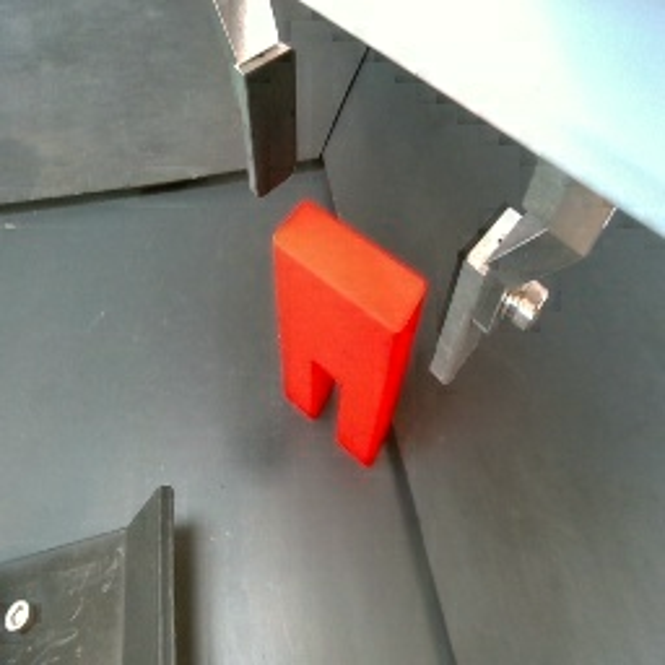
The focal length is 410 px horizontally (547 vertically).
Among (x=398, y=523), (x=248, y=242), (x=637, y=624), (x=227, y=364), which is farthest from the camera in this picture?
(x=248, y=242)

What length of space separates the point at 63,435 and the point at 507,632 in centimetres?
24.6

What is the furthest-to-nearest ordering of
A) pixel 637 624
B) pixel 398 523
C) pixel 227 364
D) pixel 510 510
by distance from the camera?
pixel 227 364 > pixel 398 523 > pixel 510 510 > pixel 637 624

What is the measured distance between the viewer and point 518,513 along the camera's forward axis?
18.0 centimetres

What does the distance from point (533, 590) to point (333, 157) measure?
0.855ft

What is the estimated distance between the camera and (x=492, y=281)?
0.364 ft

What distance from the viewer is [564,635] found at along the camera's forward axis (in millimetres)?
159

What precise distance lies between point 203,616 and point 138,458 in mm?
78

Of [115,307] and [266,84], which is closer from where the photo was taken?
[266,84]

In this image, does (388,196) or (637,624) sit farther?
(388,196)

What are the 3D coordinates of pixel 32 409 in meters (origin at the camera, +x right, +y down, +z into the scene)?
(-0.177, 0.033, 0.244)

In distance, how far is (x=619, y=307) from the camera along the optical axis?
6.78 inches

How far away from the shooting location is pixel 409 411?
0.229 meters

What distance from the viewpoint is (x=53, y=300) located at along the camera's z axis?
0.280 m

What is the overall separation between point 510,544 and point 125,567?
183 mm

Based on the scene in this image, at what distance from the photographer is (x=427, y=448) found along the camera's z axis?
21.6 cm

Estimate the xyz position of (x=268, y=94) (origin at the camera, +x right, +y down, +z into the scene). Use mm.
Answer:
(-21, -69, 155)

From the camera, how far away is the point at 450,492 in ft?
0.665

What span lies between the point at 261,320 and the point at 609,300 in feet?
0.642

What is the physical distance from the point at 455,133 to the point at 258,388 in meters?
0.171

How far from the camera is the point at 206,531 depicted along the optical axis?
0.708ft

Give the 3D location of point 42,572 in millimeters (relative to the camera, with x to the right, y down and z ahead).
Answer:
(-138, 88, 198)

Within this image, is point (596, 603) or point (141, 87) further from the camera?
point (141, 87)
